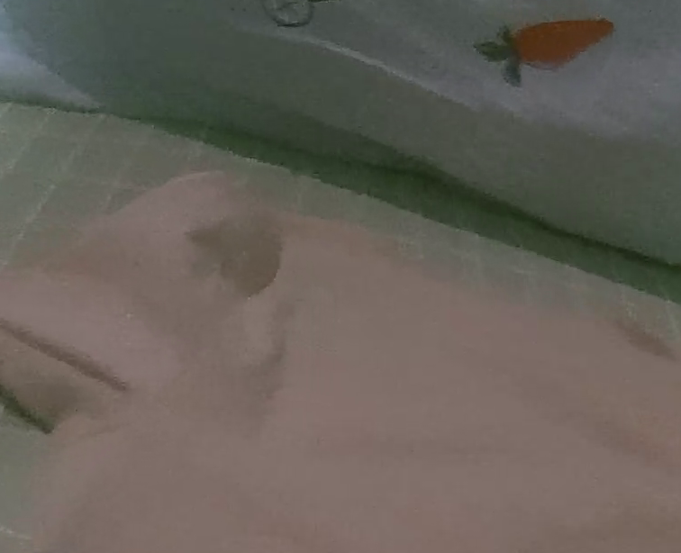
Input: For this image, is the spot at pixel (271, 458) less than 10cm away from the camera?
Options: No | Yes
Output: No
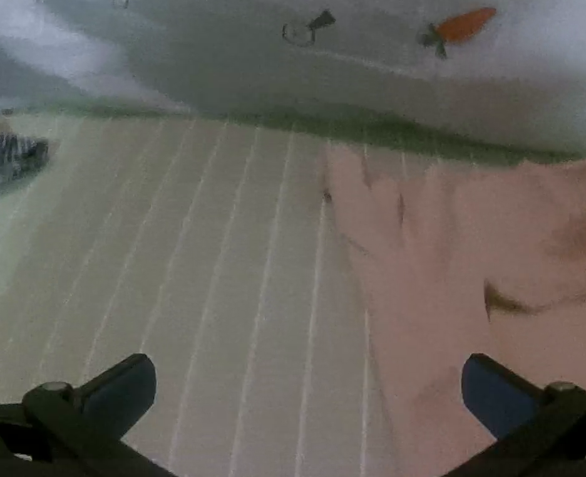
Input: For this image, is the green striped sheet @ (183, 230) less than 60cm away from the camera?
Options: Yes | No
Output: Yes
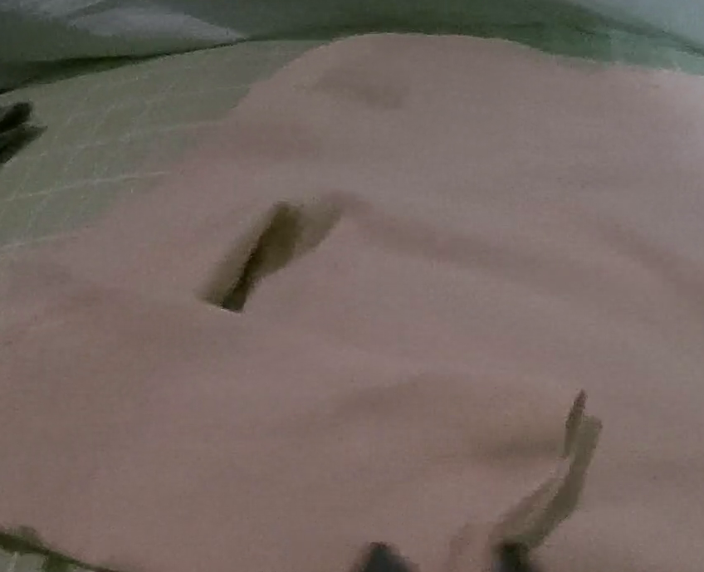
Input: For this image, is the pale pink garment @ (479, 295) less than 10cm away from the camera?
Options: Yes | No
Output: No
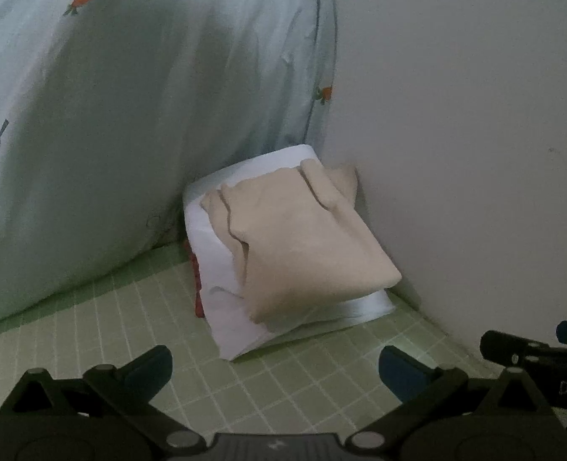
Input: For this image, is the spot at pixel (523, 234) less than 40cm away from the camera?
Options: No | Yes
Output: Yes
